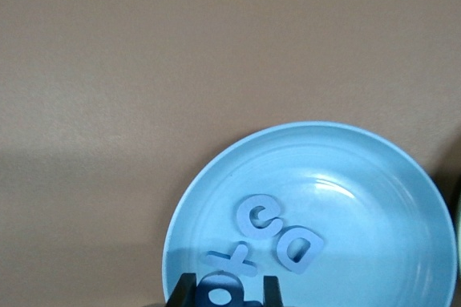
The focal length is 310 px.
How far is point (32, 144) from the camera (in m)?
0.217
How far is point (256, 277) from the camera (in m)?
0.226
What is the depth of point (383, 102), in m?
0.222
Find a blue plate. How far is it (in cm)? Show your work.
Pixel: (341, 184)
Endpoints: (186, 191), (456, 264)
Apparent size = sqrt((456 - 186)**2 + (264 - 191)**2) = 280 px
Physical size ~ 18.3 cm
Depth = focal length * physical size / apparent size = 310 * 18.3 / 280 = 20.3 cm
